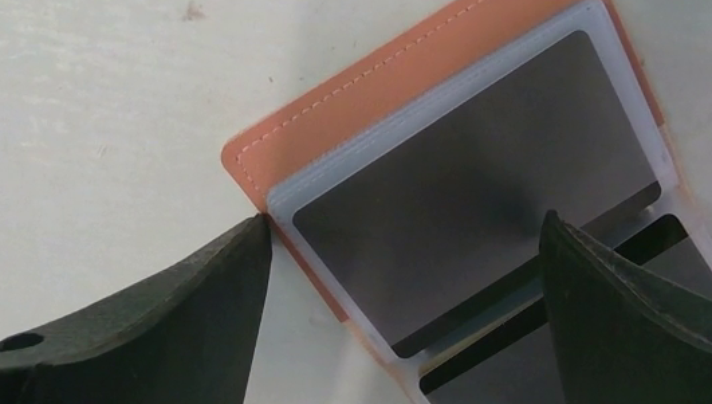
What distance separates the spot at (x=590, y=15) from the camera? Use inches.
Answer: 5.2 in
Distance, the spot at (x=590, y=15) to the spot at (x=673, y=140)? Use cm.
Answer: 5.0 cm
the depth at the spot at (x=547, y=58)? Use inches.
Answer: 5.3 in
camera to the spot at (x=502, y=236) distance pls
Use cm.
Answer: 15.0 cm
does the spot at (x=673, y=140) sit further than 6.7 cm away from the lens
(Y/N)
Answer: Y
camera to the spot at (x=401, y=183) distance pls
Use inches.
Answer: 5.6 in
